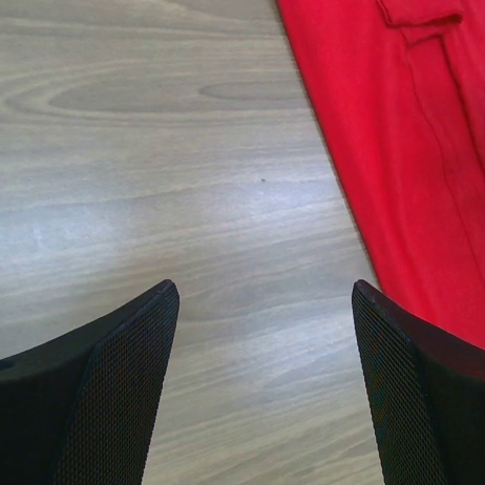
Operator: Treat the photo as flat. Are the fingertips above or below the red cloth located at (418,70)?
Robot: below
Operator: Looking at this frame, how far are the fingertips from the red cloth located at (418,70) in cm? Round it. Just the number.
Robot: 29
